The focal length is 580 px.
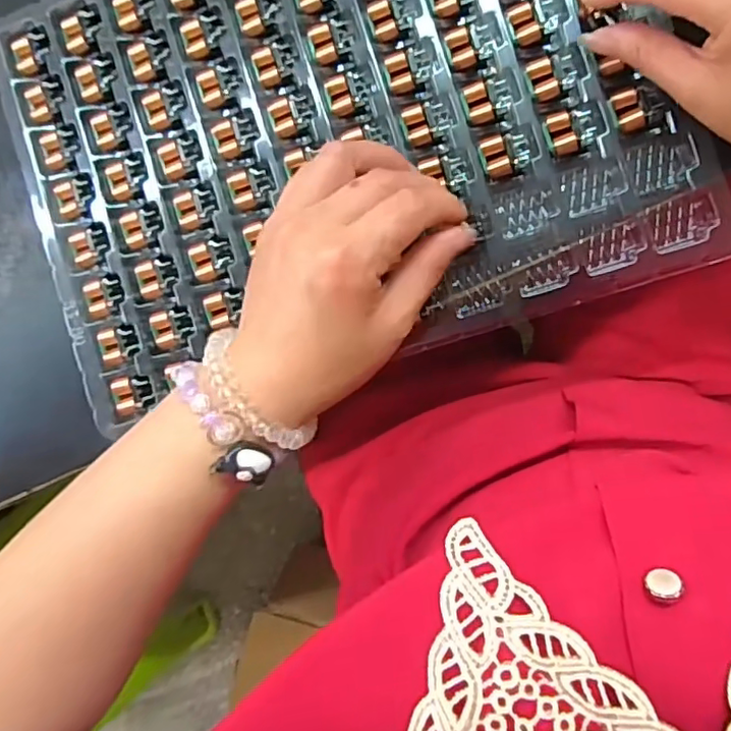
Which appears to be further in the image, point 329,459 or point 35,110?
point 329,459

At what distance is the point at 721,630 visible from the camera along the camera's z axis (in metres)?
0.177

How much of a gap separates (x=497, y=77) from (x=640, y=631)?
0.233 meters

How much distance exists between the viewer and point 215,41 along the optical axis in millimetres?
286

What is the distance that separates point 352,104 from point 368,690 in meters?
0.243

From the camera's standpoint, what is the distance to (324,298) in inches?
8.38

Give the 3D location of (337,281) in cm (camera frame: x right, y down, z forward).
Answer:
(-0.9, -3.2, 20.9)

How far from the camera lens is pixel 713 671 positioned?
17.2 cm

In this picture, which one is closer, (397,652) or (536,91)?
(397,652)

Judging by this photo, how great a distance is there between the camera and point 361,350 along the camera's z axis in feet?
0.752

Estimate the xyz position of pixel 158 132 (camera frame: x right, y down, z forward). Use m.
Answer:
(-0.108, -0.126, 0.304)

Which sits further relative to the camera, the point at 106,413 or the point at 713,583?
the point at 106,413

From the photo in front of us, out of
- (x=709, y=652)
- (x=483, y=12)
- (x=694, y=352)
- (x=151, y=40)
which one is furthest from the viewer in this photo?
(x=694, y=352)

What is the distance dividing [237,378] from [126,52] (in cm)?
19.6

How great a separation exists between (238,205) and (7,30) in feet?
0.542

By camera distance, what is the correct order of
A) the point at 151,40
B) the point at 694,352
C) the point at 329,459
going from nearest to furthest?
the point at 151,40, the point at 694,352, the point at 329,459

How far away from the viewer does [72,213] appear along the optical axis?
1.060ft

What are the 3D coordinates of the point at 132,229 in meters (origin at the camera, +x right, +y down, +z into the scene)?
(-0.122, -0.076, 0.315)

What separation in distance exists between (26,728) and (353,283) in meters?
0.196

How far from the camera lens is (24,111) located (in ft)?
1.052

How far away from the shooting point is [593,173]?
26.1 centimetres

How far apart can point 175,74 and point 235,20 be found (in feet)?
0.138

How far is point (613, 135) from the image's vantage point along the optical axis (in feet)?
0.800
